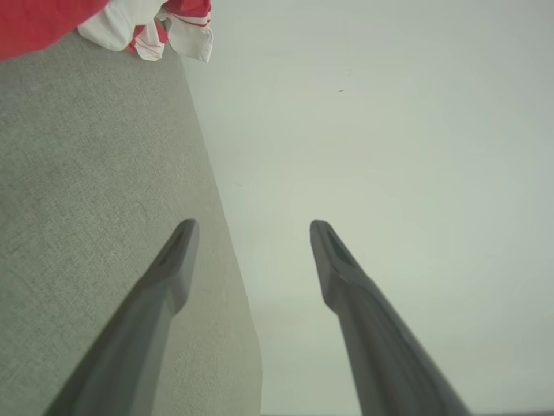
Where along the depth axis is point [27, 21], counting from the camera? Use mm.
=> Looks like 106 mm.
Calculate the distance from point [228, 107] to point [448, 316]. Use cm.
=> Roughly 93.3 cm in a straight line.
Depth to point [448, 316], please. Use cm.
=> Its depth is about 93.7 cm.
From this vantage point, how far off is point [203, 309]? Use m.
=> The depth is 0.312 m.
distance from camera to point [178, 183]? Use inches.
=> The camera is 11.1 in from point [178, 183].
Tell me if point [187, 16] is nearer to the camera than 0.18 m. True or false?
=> False
